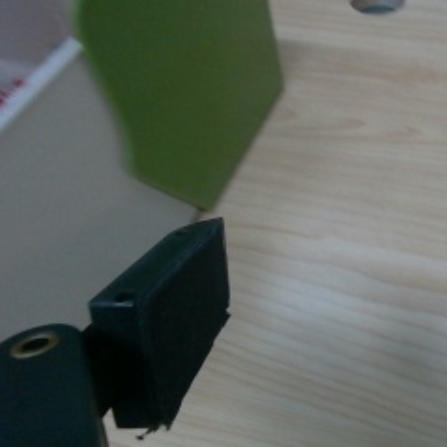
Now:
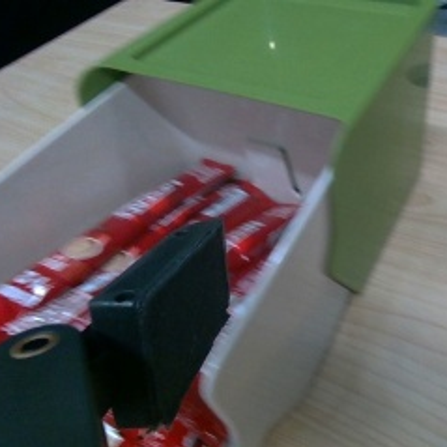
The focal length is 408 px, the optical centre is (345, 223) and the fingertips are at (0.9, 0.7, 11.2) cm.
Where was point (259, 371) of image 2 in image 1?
[20, 270]
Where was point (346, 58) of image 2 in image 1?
out of view
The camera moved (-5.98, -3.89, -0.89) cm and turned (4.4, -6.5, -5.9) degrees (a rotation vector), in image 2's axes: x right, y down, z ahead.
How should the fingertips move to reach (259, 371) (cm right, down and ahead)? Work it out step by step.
Same point in image 1: (20, 270)
Lens distortion: small
With the camera's turn undone = (20, 270) rotated by (-4.4, 6.5, 5.9) degrees = (83, 268)
Parallax in x = 83 - 259 = -176 px
Pixels from centre = 83 - 345 = -262 px
Depth = (focal length * move right - pixels from centre * move ahead) / parallax = (408 * (-5.98) - (-262) * (-0.89)) / (-176) = (-2439.84 - 233.18) / (-176) = -2673.02 / (-176) = 15.2 cm
Right of the camera = (x - centre x) * depth / focal length = (259 - 345) * 15.2 / 408 = -3.2 cm
Down from the camera = (y - centre y) * depth / focal length = (371 - 223) * 15.2 / 408 = 5.5 cm
From the fingertips = (right, down, depth) - fingertips = (-3.2, 5.5, 15.2) - (0.9, 0.7, 11.2) = (-4.1, 4.8, 4.0) cm
Between the fingers? no
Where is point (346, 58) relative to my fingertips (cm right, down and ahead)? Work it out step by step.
Same point in image 1: out of view, so can't triangulate
Depth: about 19.1 cm
Right of the camera = (x - centre x) * depth / focal length = (346 - 345) * 19.1 / 408 = 0.0 cm
Down from the camera = (y - centre y) * depth / focal length = (58 - 223) * 19.1 / 408 = -7.7 cm
From the fingertips = (right, down, depth) - fingertips = (0.0, -7.7, 19.1) - (0.9, 0.7, 11.2) = (-0.9, -8.4, 7.9) cm
Between the fingers? no
